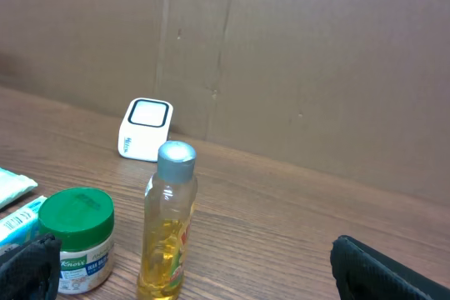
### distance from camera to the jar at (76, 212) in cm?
roughly 24.7 cm

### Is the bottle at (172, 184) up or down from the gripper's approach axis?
down

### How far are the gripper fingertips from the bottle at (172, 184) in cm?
roughly 12.4 cm

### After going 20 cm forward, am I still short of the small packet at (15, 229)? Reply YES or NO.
NO

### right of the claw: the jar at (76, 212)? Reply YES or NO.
NO

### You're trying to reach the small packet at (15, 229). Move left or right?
left

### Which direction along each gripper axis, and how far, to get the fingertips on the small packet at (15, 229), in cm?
18.2 cm to the left; 10.8 cm down; 13.0 cm forward

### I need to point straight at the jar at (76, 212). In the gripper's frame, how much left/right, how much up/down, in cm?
11.7 cm to the left; 8.5 cm down

